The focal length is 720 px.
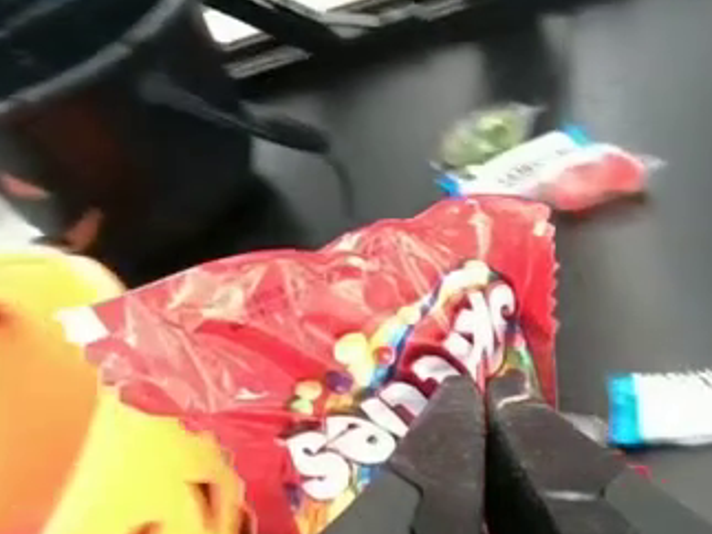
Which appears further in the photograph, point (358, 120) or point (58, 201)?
point (358, 120)

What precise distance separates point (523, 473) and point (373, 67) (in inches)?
19.88

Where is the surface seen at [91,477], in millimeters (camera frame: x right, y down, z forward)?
(-64, 51, 177)

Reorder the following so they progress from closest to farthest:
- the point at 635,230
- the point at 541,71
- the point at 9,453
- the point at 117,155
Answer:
1. the point at 9,453
2. the point at 635,230
3. the point at 117,155
4. the point at 541,71

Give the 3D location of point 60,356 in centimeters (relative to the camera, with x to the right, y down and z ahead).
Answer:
(-11.6, 3.6, 29.1)

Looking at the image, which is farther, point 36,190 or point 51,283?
point 36,190

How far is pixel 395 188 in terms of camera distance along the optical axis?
434mm

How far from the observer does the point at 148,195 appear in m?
0.41

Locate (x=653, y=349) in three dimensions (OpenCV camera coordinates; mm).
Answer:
(128, 35, 297)

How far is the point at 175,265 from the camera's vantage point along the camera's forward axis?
45.1 centimetres

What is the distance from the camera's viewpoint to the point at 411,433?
0.08 metres

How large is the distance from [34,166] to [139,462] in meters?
0.24

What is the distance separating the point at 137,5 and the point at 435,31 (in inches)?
8.26

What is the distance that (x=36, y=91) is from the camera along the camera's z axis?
0.35m

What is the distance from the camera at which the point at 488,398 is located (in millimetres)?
95

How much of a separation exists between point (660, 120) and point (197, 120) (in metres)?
0.26

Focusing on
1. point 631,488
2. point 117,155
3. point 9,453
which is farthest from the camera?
point 117,155

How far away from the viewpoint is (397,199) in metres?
0.43

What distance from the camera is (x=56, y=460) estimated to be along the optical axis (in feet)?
1.04

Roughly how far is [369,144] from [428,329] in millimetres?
365

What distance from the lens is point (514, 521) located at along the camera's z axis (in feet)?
0.26

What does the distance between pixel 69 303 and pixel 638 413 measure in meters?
0.22

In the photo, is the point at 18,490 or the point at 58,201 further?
the point at 58,201
